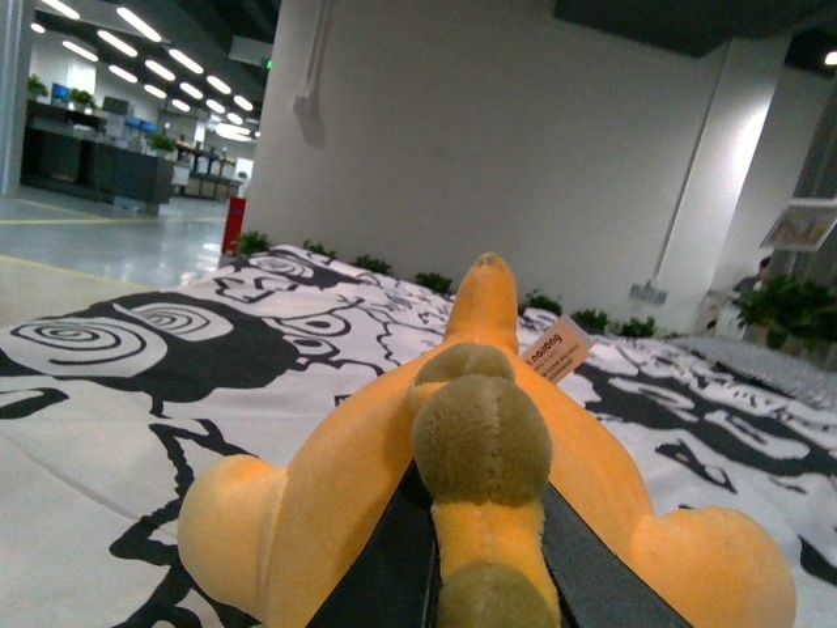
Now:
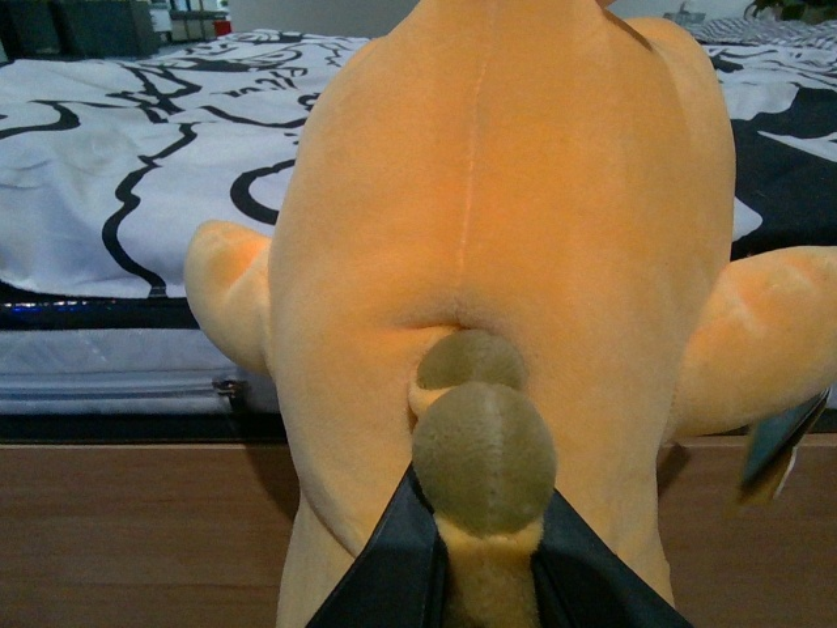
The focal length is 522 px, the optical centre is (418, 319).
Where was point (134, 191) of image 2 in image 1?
out of view
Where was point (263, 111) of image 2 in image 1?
hidden
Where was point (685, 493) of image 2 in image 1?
out of view
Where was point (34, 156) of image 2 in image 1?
out of view
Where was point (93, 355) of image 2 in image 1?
out of view
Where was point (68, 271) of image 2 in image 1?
out of view
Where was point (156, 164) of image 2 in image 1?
out of view
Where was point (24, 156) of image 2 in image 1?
out of view
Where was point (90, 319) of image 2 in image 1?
out of view
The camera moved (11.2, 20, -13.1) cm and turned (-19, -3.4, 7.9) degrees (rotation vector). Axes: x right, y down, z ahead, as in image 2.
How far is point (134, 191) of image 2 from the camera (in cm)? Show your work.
Same point in image 1: out of view, so can't triangulate
Depth by eye ≈ 24.3 cm
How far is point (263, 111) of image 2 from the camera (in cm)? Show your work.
Same point in image 1: hidden, so can't triangulate
Depth by eye ≈ 40.2 cm
